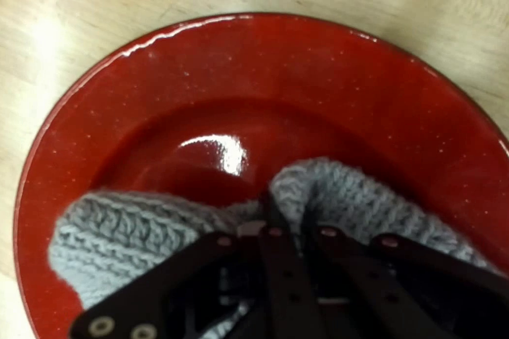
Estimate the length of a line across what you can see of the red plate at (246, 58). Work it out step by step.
Actual span ≈ 23.6 cm
Edge pixels: (16, 201), (500, 132)
Span in pixels = √((500 - 16)² + (201 - 132)²) = 489 px
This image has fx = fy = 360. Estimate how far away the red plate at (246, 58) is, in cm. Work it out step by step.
Depth = focal length × actual span / span in pixels = 360 × 23.6 / 489 = 17.4 cm
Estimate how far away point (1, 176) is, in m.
0.229
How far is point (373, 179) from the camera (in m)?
0.163
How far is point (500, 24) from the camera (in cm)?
14.7
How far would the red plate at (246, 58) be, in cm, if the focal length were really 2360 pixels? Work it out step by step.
Depth = focal length × actual span / span in pixels = 2360 × 23.6 / 489 = 113.9 cm
